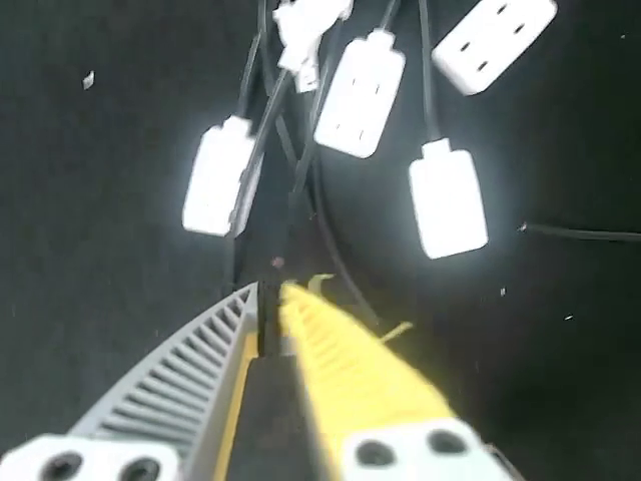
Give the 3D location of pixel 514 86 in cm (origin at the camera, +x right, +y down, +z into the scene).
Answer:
(10.0, -7.3, 22.3)

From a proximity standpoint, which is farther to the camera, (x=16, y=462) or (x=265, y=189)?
(x=265, y=189)

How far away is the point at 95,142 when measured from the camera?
0.243 metres

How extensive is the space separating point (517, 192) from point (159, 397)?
8.07 inches

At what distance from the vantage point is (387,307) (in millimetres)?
250

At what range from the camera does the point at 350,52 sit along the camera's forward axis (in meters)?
0.220

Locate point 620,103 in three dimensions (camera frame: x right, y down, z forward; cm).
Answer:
(15.0, -6.4, 22.0)

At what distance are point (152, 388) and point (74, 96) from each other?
20.5 cm

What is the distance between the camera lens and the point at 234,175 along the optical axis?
0.763 feet

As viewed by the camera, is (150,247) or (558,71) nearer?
(558,71)

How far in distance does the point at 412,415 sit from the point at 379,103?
0.169m

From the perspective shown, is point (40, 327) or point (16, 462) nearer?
point (16, 462)

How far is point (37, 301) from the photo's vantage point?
0.891ft

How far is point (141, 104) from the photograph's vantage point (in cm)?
23.5

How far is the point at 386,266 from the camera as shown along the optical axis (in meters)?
0.246

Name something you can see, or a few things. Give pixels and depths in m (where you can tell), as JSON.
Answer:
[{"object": "plug", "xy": [306, 30], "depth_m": 0.213}, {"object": "black cord", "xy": [300, 179]}, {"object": "sockets", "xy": [359, 94], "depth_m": 0.222}]

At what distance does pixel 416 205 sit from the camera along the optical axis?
0.777ft

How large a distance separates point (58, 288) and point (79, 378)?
0.058 m
